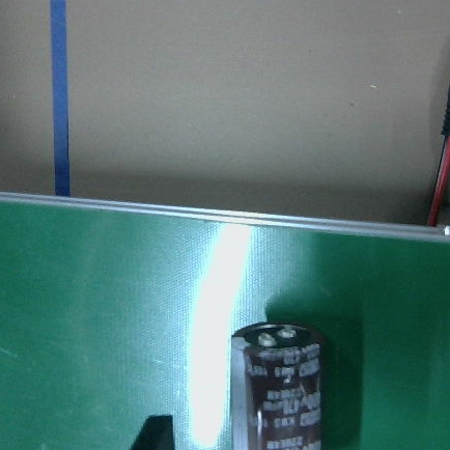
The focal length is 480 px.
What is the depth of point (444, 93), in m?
0.20
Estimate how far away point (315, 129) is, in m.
0.22
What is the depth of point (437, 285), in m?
0.15
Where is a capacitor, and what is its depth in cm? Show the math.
Location: (276, 358)
Endpoints: (231, 409), (320, 409)
Span in the image = 320 - 231 = 89 px
True span ~ 2.9 cm
Distance from the camera = focal length * true span / span in the image = 480 * 2.9 / 89 = 15.6 cm
